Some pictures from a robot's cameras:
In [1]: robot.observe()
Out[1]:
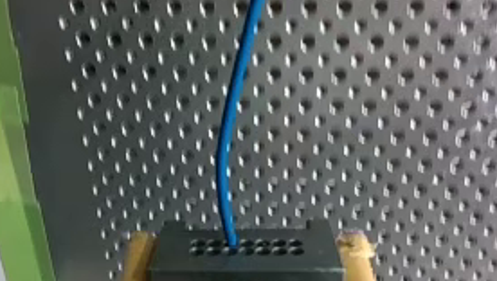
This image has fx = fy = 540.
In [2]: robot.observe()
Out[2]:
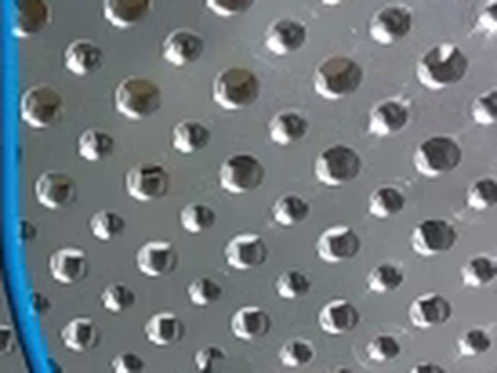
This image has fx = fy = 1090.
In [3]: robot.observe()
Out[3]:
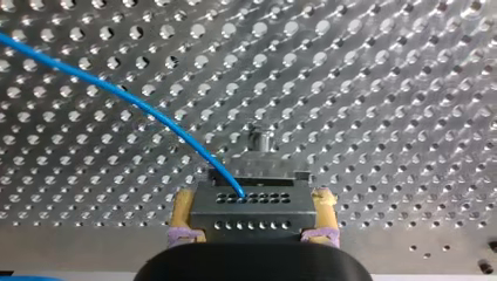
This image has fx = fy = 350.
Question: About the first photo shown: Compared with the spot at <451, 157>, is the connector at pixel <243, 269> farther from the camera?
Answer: No.

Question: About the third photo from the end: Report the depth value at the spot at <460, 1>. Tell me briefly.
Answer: Approximately 0.310 m.

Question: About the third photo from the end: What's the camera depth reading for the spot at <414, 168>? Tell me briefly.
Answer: About 0.363 m.

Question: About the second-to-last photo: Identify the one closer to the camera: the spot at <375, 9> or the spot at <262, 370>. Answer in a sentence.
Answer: The spot at <375, 9> is nearer.

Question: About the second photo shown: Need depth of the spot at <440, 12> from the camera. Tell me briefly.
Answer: 0.221 m or so.

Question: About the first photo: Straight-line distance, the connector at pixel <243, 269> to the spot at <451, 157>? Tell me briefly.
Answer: Best guess: 0.282 m.

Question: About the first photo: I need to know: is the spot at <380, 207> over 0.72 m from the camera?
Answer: No.

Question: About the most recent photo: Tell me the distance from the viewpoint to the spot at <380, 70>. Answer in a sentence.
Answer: It's about 0.238 m away.

